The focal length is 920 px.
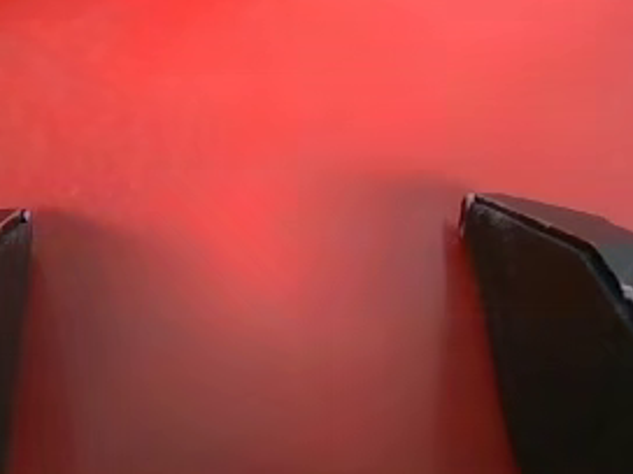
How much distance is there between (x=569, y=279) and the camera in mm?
86

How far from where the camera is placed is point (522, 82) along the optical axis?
0.12m

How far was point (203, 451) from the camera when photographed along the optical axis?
97 mm

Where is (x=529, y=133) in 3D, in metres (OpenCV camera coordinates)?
(0.025, -0.013, 0.117)

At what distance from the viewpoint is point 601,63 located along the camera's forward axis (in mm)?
122

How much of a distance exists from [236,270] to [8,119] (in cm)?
3.3

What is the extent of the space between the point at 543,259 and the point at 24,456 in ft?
0.18

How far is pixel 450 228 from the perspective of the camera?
4.33 inches

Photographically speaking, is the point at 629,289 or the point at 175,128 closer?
the point at 629,289

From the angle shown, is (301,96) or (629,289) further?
(301,96)

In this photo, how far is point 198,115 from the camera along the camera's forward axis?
110mm

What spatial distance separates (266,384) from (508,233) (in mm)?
29

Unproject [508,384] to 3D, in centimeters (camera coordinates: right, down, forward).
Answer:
(1.9, 1.5, 10.1)

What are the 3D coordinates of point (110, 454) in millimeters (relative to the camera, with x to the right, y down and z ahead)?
(-21, 22, 95)

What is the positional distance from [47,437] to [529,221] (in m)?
0.05

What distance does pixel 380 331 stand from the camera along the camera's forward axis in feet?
0.34

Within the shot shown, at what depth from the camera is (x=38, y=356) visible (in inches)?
3.83

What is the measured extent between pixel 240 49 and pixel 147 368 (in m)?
0.04

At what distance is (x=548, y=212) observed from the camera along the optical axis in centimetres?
9.5

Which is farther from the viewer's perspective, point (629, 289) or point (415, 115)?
point (415, 115)

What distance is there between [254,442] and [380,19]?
0.181 feet
